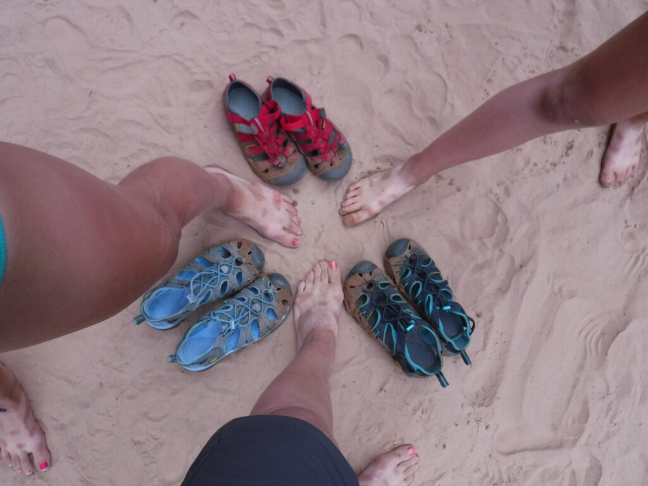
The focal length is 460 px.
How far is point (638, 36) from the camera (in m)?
0.500
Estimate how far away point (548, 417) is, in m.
0.882
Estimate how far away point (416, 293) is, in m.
0.893
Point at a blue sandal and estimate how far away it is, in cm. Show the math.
Position in the image: (201, 283)
Edges: (134, 322), (260, 249)
Span in the image = sqrt((260 - 134)^2 + (322 - 249)^2) = 146 px
Physical span: about 26.0 cm
Distance from the camera = focal length * physical span / span in the image = 460 * 26.0 / 146 = 81.9 cm
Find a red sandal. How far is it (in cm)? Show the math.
Position in the image: (262, 135)
Edges: (230, 76), (292, 183)
Span in the image = sqrt((292 - 230)^2 + (183 - 76)^2) = 124 px
Physical span: about 23.1 cm
Distance from the camera = focal length * physical span / span in the image = 460 * 23.1 / 124 = 85.7 cm
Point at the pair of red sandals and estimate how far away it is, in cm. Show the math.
Position in the image: (285, 133)
Edges: (224, 91), (346, 174)
Span in the image = sqrt((346 - 224)^2 + (174 - 91)^2) = 148 px
Physical span: about 27.5 cm
Distance from the camera = focal length * physical span / span in the image = 460 * 27.5 / 148 = 85.5 cm
